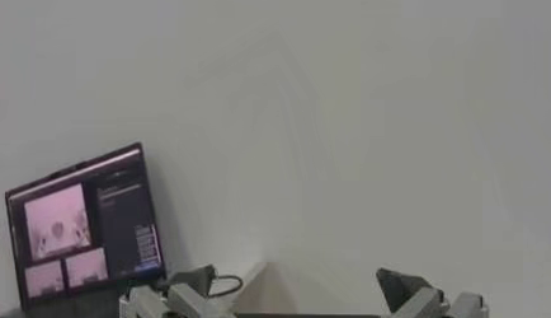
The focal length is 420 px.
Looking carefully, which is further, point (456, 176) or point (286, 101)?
point (286, 101)

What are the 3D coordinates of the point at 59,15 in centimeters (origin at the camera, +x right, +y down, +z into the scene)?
(-45.1, -29.7, 88.1)

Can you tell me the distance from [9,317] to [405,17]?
3.047 feet

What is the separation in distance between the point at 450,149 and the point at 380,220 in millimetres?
154

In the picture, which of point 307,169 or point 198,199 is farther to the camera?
point 198,199

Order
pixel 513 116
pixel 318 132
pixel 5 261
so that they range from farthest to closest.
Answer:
pixel 5 261 → pixel 318 132 → pixel 513 116

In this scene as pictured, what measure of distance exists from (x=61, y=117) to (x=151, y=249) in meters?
0.359

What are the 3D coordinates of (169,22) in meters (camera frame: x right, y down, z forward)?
(-0.199, -0.255, 0.793)

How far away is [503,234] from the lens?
2.002 ft

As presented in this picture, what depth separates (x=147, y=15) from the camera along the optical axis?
0.809 meters

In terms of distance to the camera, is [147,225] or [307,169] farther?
[147,225]

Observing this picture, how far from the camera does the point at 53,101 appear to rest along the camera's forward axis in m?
0.894

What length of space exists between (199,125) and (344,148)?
0.273 meters

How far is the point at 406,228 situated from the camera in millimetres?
657

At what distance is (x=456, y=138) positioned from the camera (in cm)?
62.9

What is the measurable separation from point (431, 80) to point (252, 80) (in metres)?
0.298

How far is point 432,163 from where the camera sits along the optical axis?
2.106ft

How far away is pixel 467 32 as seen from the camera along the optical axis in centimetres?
61.9

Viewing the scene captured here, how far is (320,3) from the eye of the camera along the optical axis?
2.277ft

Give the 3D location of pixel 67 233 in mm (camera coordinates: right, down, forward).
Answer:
(-421, 151, 845)

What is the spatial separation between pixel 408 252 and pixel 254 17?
472mm

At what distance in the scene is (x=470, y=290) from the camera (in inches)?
24.69

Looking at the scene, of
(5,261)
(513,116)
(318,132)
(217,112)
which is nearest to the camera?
(513,116)
